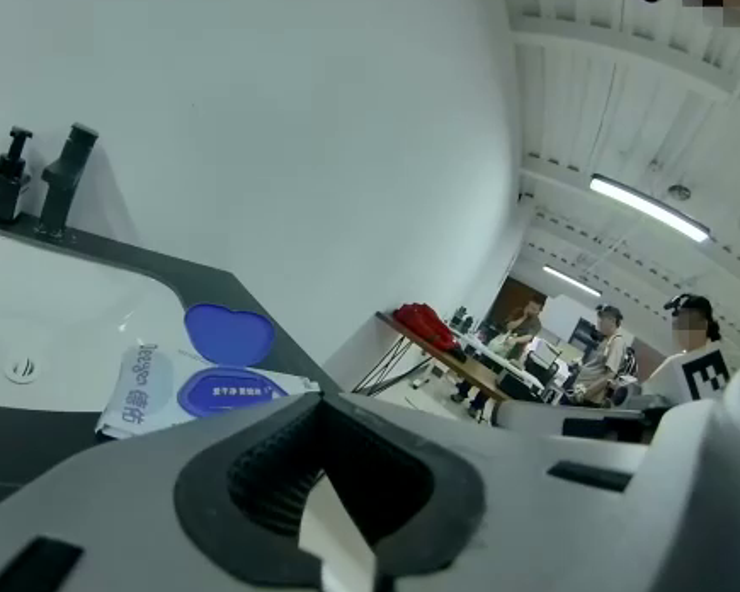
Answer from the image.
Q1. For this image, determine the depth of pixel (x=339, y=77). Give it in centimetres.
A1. 54.1

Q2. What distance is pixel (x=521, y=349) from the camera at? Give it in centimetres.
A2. 305.6

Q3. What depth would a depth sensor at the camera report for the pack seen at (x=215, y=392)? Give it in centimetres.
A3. 19.5

